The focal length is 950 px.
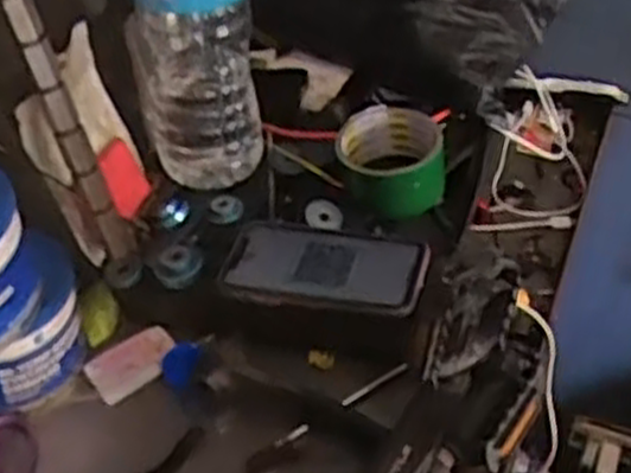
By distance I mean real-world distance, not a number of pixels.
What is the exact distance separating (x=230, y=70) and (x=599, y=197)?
0.46 meters

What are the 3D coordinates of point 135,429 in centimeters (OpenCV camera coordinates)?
(-12.9, 13.8, 71.1)

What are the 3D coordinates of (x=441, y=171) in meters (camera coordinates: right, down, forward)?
(0.106, -0.054, 0.786)

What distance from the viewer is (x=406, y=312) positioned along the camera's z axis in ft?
2.25

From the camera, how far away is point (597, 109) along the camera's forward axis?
91.5cm

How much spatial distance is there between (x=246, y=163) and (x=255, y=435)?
0.24 metres

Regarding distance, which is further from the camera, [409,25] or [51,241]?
[409,25]

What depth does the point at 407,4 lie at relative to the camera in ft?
2.67

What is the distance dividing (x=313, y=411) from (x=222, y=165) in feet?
0.75

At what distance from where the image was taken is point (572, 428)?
1346 millimetres

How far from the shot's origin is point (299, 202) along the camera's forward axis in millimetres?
802

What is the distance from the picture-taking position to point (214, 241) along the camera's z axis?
783 mm

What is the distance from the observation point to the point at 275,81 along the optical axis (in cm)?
84.8

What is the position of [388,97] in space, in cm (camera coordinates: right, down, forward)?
(6.8, -13.0, 87.6)

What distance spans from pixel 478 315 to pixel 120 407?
27.7 cm

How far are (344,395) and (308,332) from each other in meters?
0.07

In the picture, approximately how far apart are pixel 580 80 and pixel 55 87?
534mm

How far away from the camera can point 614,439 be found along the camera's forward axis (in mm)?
1297

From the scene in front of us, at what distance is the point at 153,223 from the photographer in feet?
2.58

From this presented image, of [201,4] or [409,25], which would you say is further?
[409,25]
